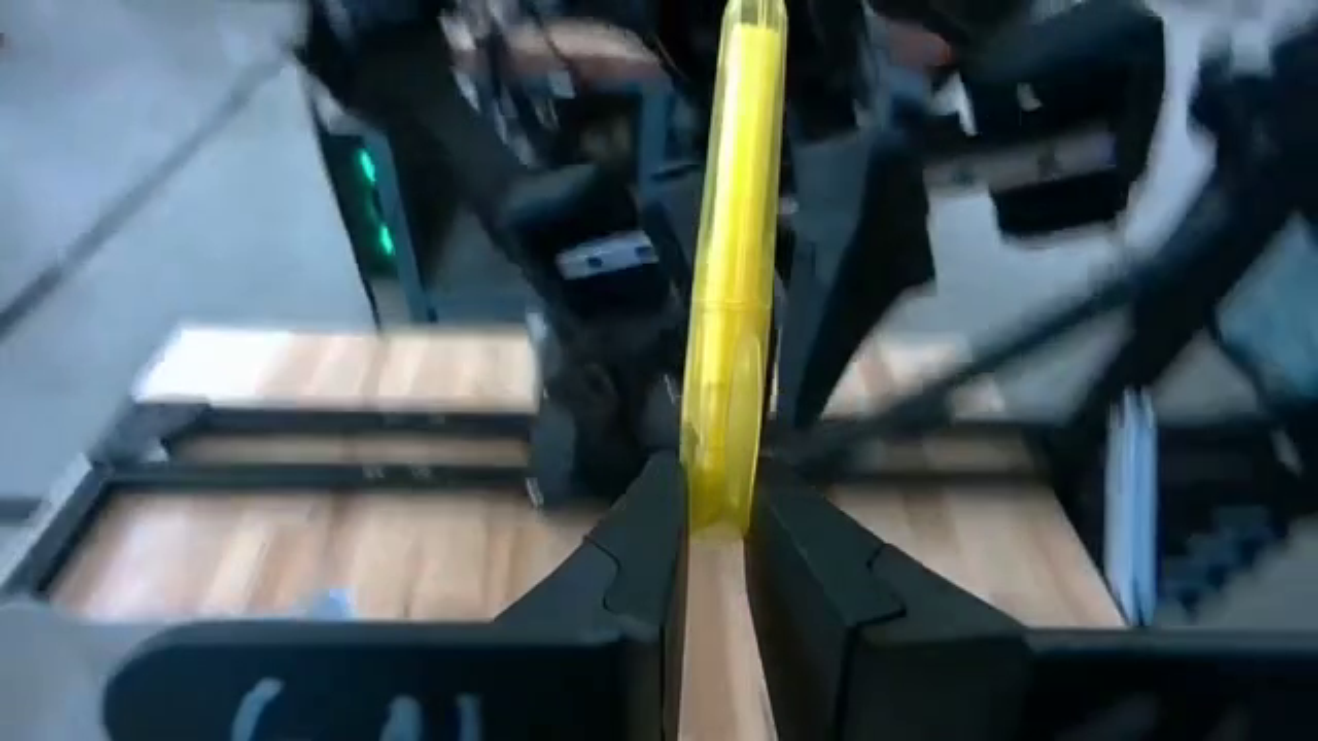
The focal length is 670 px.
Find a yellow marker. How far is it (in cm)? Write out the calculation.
Pixel: (725, 390)
Edge pixels: (697, 260), (773, 267)
Span in the image = √((773 − 697)² + (267 − 260)²) = 76 px
Real span ≈ 1.0 cm
Distance = focal length × real span / span in the image = 670 × 1.0 / 76 = 8.8 cm
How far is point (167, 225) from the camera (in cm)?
195.4
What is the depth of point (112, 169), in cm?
215.4
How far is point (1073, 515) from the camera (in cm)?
51.4
